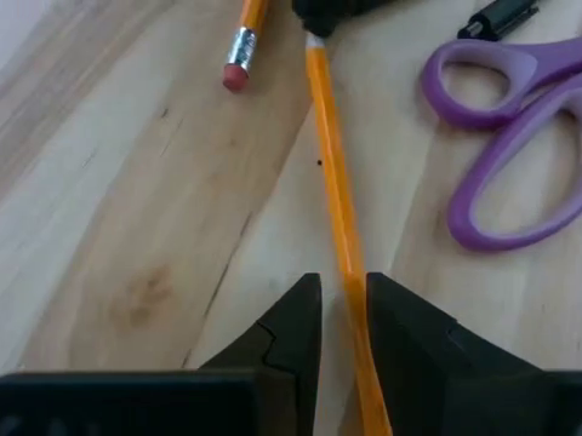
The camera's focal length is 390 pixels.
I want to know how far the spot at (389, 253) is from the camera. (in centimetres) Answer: 12.4 centimetres.
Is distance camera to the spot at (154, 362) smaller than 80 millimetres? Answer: No.
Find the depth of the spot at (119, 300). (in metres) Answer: 0.109 metres.
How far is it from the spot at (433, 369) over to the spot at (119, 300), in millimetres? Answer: 85 millimetres.
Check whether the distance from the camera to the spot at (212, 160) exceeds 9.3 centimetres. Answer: Yes.
